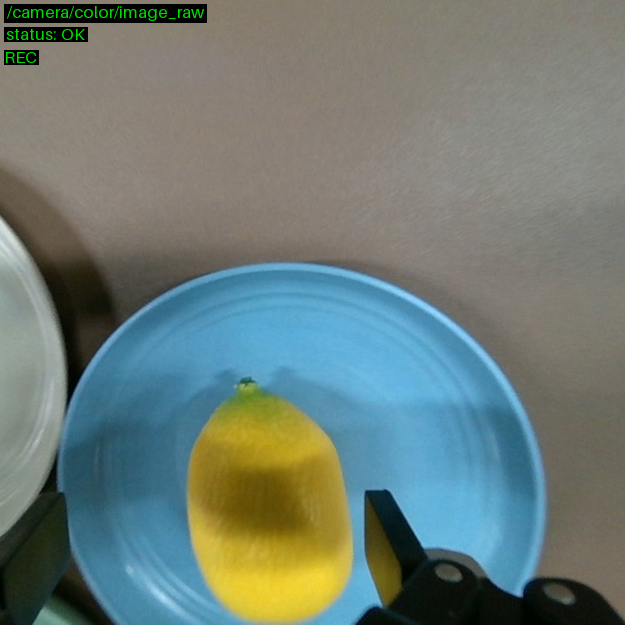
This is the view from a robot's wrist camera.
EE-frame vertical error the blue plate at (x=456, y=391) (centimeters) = 2.4 up
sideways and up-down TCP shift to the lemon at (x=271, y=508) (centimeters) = 1.8 right; 0.5 down
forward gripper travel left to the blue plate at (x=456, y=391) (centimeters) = 4.1
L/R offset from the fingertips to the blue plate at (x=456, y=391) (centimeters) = 9.4 right
